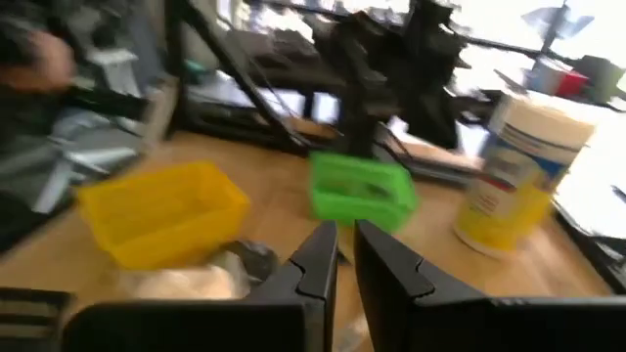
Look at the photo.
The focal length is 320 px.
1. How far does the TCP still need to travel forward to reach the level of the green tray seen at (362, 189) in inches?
The forward offset of the green tray from the gripper's fingertips along the approach axis is 15.1 inches.
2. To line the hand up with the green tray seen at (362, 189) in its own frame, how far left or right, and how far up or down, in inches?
The sideways and vertical offset from the gripper's axis to the green tray seen at (362, 189) is 2.3 inches right and 5.9 inches down.
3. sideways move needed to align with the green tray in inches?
The sideways correction needed to align the end effector with the green tray is 2.3 inches right.
